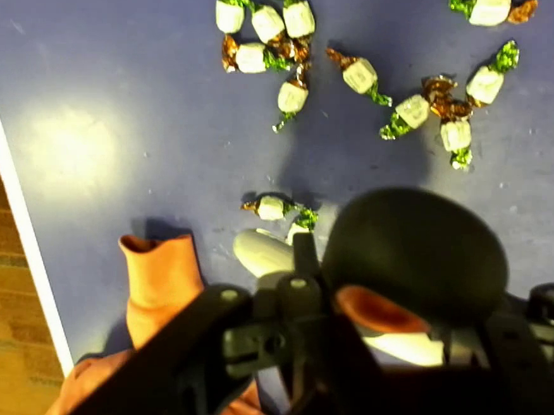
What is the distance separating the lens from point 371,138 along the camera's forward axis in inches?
15.06

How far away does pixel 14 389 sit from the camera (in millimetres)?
2116

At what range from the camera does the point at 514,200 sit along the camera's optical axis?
0.374 metres

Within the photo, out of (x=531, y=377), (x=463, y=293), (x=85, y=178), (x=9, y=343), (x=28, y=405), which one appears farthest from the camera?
(x=28, y=405)

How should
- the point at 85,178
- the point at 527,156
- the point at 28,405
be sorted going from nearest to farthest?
the point at 527,156, the point at 85,178, the point at 28,405

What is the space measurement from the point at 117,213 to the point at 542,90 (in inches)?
15.57

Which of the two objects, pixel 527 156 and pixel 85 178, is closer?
pixel 527 156

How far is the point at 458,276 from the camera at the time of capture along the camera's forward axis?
11.1cm

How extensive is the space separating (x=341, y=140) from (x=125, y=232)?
25.0cm

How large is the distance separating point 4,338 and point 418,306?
2.280 meters

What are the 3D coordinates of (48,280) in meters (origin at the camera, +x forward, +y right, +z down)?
(0.550, -0.273, 0.088)

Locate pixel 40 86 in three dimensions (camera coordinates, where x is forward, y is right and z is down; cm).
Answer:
(44.0, -22.5, -11.5)

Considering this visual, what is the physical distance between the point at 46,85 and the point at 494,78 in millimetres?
388

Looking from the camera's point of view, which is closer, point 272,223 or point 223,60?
point 223,60

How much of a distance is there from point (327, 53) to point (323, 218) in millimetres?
145

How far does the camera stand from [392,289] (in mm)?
116

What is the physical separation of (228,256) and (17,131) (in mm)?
249

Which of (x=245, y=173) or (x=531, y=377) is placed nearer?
(x=531, y=377)

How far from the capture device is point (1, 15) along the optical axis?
419mm

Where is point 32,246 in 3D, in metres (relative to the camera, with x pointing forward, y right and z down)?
(0.534, -0.283, 0.045)

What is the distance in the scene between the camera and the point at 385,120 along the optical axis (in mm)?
374

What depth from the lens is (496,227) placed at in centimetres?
38.7

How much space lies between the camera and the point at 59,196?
0.492 meters
